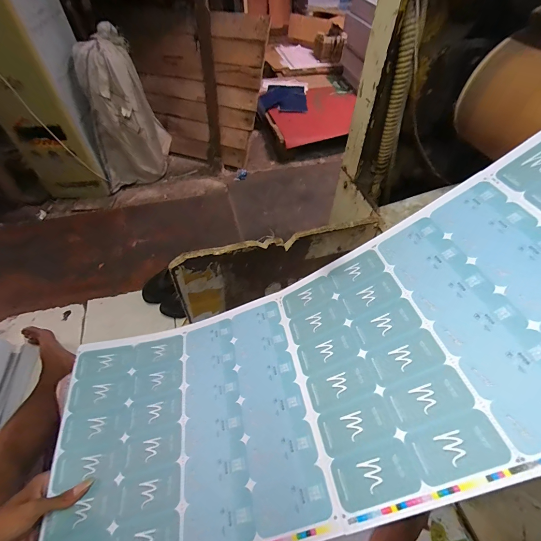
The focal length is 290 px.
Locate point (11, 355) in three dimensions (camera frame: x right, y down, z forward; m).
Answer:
(-0.742, 0.244, 0.853)

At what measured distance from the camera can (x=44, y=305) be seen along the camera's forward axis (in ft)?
3.810

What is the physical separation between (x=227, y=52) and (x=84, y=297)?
120.8cm

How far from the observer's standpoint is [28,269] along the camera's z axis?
1250mm

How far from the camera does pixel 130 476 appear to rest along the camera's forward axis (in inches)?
16.78

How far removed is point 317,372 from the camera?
0.440 m

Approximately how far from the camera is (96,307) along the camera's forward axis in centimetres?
108.1

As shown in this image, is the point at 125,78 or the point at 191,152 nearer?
the point at 125,78

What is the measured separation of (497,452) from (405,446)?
8.9cm

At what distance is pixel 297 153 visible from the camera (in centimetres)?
168.5

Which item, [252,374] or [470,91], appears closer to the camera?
[252,374]

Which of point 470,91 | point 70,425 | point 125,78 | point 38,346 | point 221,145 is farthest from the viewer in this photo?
point 221,145

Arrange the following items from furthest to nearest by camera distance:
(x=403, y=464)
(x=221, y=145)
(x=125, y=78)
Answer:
(x=221, y=145)
(x=125, y=78)
(x=403, y=464)

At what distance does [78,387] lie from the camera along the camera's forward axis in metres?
0.520

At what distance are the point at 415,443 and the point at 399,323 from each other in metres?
0.153

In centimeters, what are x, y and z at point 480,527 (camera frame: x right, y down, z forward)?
(42.7, 52.1, 57.5)

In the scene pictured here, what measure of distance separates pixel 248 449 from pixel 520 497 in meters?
0.478

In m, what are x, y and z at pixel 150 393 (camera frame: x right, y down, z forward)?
(-0.207, 0.214, 0.508)

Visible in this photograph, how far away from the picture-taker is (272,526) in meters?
0.338

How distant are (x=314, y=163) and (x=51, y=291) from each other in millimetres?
1440

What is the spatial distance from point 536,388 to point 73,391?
0.668 meters

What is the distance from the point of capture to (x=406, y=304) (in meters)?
0.431

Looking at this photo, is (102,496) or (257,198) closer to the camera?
(102,496)
